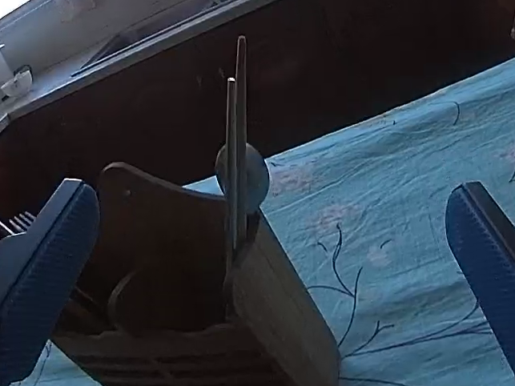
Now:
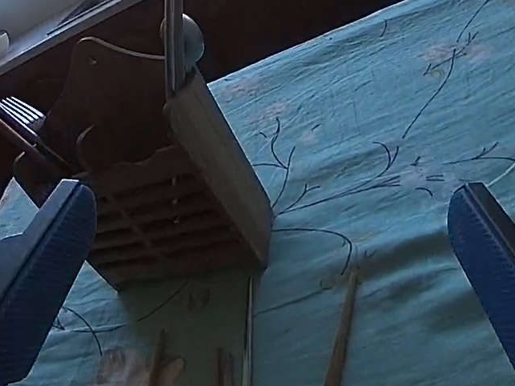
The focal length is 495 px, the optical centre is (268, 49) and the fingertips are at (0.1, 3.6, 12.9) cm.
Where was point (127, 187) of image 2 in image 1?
[173, 355]
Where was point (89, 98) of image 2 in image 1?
[125, 239]
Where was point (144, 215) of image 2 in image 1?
[192, 378]
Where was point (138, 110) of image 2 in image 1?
[185, 251]
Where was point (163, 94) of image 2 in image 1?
[223, 257]
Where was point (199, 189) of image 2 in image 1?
[263, 363]
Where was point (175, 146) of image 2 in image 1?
[236, 326]
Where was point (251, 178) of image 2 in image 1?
[317, 324]
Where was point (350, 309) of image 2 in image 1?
out of view
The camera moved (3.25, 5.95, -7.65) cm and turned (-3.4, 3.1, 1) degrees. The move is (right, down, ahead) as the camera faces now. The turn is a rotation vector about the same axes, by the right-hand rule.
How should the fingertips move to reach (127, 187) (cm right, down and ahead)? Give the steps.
Match in image 1: (173, 355)
Lens distortion: too large to triangulate
Estimated depth ≈ 30.6 cm
Right of the camera ≈ -9.2 cm
Down from the camera ≈ 9.1 cm
Offset = (right, down, depth) − fingertips = (-9.2, 9.1, 30.6) − (0.1, 3.6, 12.9) = (-9.3, 5.5, 17.7) cm
Would the fingertips close on that exact spot? no
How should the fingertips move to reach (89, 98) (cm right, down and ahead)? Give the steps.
Match in image 1: (125, 239)
Lens distortion: too large to triangulate
Estimated depth ≈ 35.4 cm
Right of the camera ≈ -13.5 cm
Down from the camera ≈ 3.7 cm
Offset = (right, down, depth) − fingertips = (-13.5, 3.7, 35.4) − (0.1, 3.6, 12.9) = (-13.6, 0.1, 22.5) cm
Would the fingertips close on that exact spot? no
